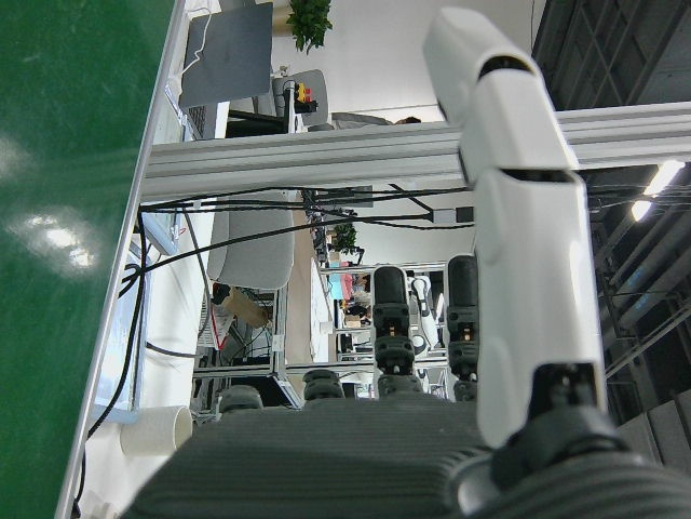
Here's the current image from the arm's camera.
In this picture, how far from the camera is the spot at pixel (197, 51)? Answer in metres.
approx. 1.217 metres
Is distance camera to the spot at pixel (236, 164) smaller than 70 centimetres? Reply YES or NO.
YES
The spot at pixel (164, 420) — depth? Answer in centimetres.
approx. 85.8 centimetres
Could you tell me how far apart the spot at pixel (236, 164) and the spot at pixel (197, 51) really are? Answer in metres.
approx. 0.828 metres
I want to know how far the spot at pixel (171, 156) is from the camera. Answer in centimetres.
approx. 54.8 centimetres
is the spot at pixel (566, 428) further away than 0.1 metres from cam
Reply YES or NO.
NO
